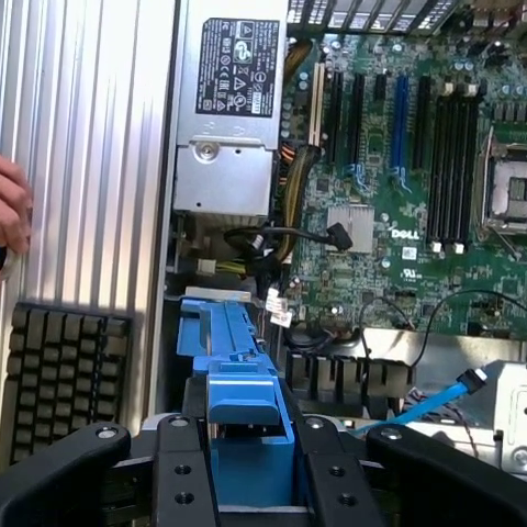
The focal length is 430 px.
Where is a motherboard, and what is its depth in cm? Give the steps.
Position in the image: (434, 172)
Endpoints: (417, 40), (417, 327)
Size in pixels = 327 - 40 = 287 px
True size ≈ 28.1 cm
Distance from the camera = focal length × true size / size in pixels = 430 × 28.1 / 287 = 42.1 cm
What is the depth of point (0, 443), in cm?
44.0
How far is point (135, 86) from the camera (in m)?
0.464
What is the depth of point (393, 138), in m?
0.416
